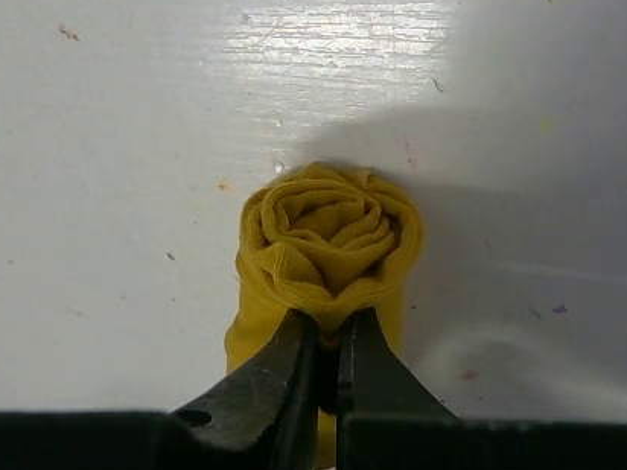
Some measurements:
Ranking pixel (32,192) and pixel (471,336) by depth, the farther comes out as pixel (32,192).
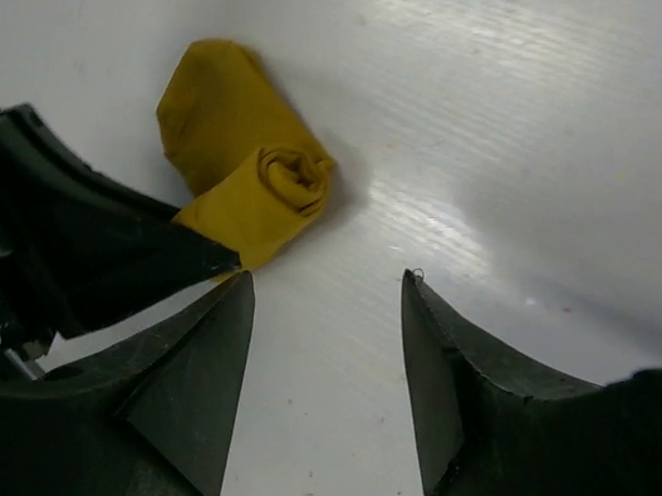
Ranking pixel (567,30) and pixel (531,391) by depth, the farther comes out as pixel (567,30).
